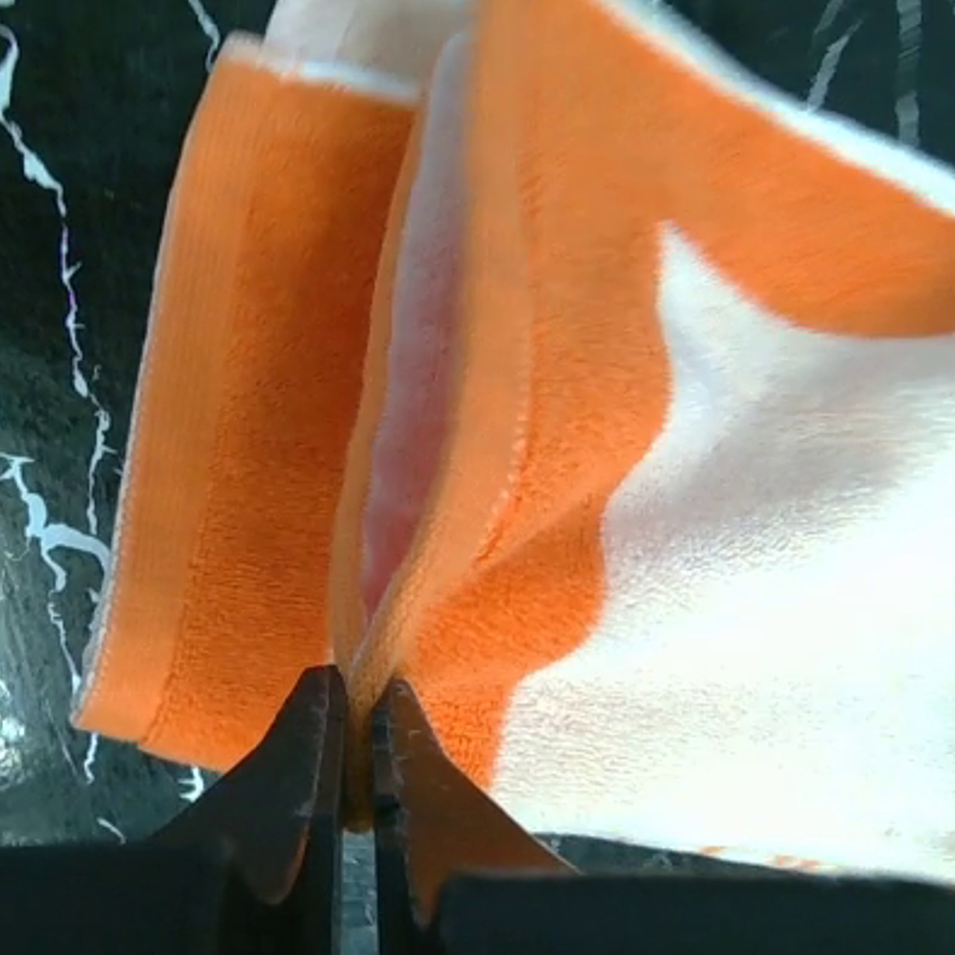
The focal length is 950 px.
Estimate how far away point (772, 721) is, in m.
0.246
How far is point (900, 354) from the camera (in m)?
0.233
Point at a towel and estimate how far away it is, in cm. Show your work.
Position in the image: (595, 395)
Endpoints: (607, 836), (751, 76)
Span in the image = √((751 − 607)² + (836 − 76)²) = 774 px
Actual span ≈ 18.9 cm
Distance = focal length × actual span ÷ span in the image = 950 × 18.9 ÷ 774 = 23.2 cm
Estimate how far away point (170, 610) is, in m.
0.205
